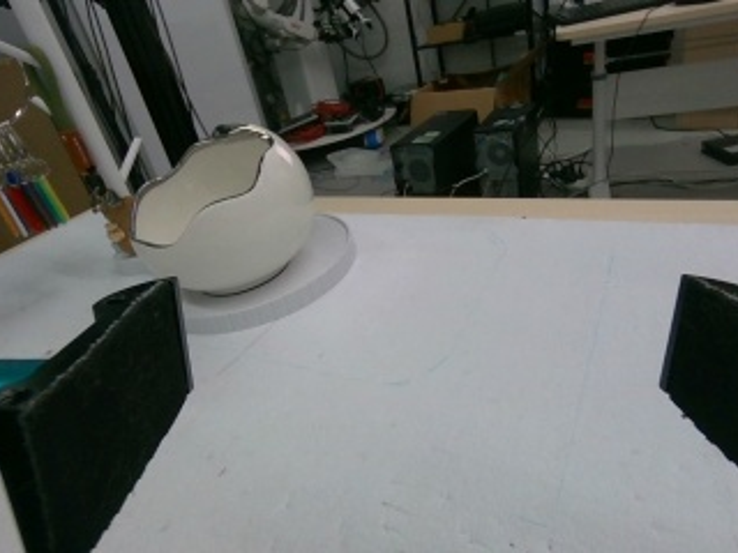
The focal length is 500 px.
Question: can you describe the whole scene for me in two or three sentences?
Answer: a white, rounded bowl with a wavy dark-edged rim sits on a round light grey base on a white tabletop, with two black gripper fingers in the foreground. behind the table is a cluttered room with black boxy equipment on the floor, a cardboard box, cables and another desk.

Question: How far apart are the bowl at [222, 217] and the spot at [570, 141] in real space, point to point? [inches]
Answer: 94.4

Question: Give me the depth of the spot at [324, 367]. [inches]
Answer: 11.6

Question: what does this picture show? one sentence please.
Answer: it shows a gripper's view over a mostly empty white table with a white wavy-rimmed bowl on a round base, in a cluttered workspace.

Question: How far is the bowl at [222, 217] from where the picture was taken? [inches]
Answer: 12.2

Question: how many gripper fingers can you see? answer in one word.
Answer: two

